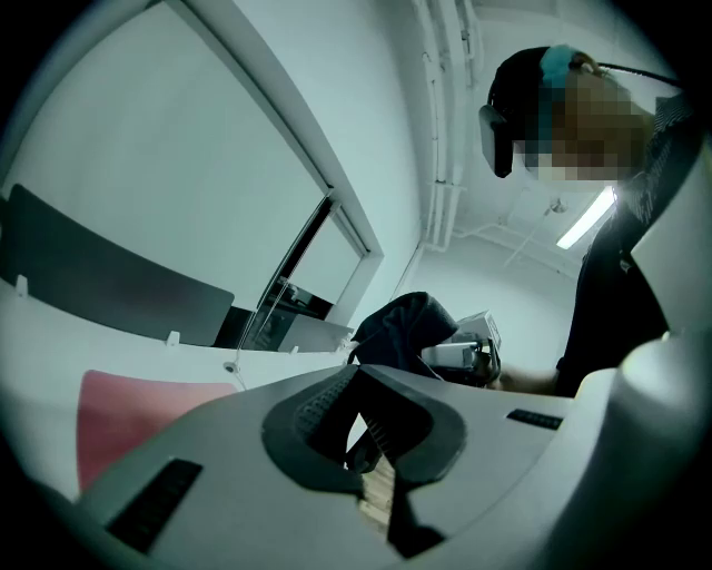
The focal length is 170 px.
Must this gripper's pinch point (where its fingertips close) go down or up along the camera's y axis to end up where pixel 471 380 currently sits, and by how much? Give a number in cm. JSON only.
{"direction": "down", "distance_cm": 7.7}

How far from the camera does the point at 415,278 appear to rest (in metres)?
2.387

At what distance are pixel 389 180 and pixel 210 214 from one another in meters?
1.180

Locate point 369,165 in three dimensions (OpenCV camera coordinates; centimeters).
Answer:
(8.1, -76.3, 94.0)

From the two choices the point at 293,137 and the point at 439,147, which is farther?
the point at 439,147

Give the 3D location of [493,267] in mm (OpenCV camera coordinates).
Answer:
(2016, -250, 2087)

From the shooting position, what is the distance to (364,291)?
149.1 cm

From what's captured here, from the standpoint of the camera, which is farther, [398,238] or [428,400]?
[398,238]

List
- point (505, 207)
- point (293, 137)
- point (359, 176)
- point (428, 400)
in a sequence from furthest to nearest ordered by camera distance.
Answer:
point (505, 207) > point (359, 176) > point (293, 137) > point (428, 400)

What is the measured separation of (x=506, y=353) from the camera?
1.783 m

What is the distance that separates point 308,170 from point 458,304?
2343 mm

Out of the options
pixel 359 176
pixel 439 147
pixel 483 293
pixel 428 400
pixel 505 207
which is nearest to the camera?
pixel 428 400

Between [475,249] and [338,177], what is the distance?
7.646 feet

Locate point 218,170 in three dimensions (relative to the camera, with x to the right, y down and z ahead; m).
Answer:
(-0.523, -0.430, 0.453)

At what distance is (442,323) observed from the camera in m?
0.158

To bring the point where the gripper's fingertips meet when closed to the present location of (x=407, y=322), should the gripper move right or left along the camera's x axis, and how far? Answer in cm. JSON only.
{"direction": "right", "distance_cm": 4.6}

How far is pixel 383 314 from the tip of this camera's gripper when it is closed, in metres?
0.092

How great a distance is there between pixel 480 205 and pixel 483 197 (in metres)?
0.137

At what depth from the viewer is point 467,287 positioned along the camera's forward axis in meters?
2.151

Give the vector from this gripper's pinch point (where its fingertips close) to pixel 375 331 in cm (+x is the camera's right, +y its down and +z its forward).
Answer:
(1.3, 0.0, 7.9)

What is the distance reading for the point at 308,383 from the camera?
7.6cm

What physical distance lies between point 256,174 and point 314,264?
2.140 feet

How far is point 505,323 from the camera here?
1876 millimetres

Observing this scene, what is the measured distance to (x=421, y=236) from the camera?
221.6 cm

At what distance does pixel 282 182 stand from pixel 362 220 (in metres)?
0.616

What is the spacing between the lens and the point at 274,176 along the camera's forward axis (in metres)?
0.651
